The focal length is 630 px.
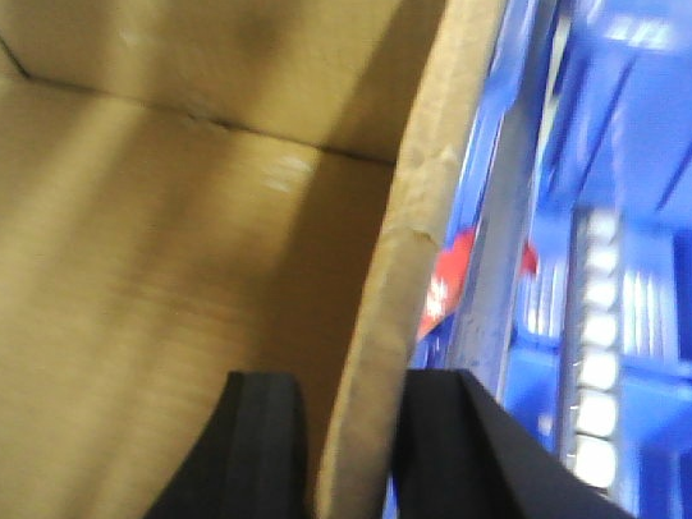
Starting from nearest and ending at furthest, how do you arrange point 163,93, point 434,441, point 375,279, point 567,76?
point 434,441
point 375,279
point 163,93
point 567,76

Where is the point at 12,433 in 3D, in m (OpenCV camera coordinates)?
(-0.149, 0.078, 0.285)

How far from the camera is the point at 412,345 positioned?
0.109 m

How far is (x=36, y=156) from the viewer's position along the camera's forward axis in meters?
0.348

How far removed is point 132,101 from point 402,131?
16.0 cm

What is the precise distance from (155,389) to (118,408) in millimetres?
18

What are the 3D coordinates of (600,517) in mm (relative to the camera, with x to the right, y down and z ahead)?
(28, 28, 70)

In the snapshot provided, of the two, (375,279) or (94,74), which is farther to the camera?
(94,74)

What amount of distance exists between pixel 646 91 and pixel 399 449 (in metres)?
0.402

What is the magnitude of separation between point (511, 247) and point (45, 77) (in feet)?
1.084

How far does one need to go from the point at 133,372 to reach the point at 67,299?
52mm

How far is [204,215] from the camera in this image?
1.082 feet

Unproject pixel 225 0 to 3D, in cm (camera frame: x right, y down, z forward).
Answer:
(-5.3, -11.5, 27.8)

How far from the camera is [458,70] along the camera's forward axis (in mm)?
138

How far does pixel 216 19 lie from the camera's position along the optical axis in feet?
0.951

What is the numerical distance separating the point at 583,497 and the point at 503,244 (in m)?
0.410

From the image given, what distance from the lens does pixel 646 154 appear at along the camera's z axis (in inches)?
19.17

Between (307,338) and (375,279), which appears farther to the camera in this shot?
(307,338)

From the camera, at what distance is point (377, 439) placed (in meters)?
0.101

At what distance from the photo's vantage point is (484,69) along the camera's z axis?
5.56 inches

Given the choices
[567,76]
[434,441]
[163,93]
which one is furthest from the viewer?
[567,76]

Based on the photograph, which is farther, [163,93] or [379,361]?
[163,93]

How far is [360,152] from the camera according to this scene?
0.347m
